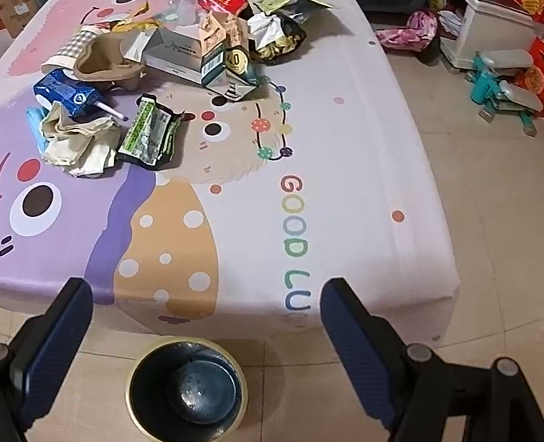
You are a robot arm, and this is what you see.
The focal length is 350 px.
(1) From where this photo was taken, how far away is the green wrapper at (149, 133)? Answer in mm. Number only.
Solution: 323
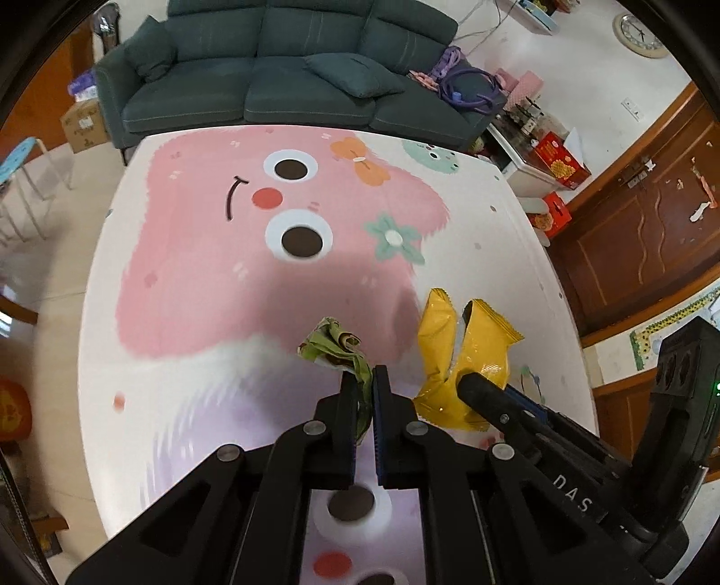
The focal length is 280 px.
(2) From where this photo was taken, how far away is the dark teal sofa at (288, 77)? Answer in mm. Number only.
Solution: 888
